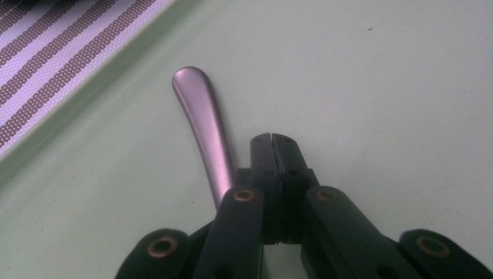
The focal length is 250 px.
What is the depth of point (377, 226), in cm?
10.5
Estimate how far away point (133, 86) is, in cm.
13.4
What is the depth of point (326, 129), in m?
0.120
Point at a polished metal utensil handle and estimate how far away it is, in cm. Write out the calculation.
Location: (200, 119)
Opposite edges: (195, 139), (224, 129)
Size in pixels = sqrt((224 - 195)^2 + (139 - 129)^2) = 31 px
Real size: about 1.4 cm
Distance from the camera = focal length * real size / size in pixels = 250 * 1.4 / 31 = 11.3 cm
